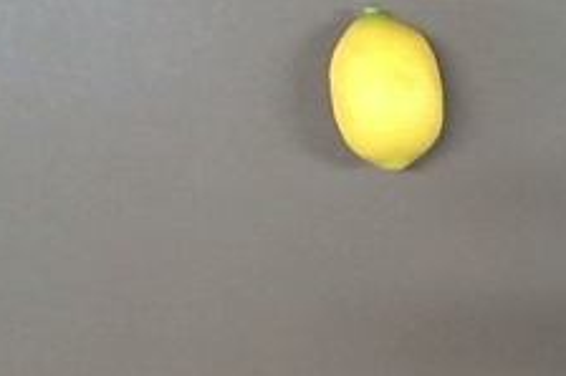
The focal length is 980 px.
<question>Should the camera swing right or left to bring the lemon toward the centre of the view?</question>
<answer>Right</answer>
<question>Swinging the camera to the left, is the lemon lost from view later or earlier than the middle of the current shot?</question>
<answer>Earlier</answer>
